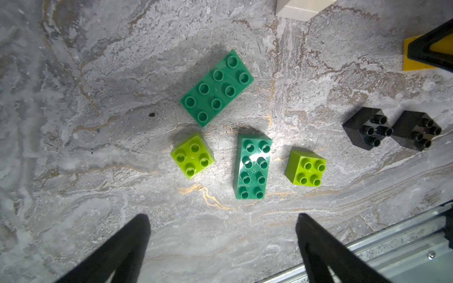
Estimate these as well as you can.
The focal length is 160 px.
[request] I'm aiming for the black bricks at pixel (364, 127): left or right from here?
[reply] right
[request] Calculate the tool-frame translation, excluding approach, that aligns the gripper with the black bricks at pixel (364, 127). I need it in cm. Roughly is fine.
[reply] right: 15 cm, up: 2 cm
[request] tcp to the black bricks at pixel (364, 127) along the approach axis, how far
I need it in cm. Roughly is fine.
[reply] about 9 cm
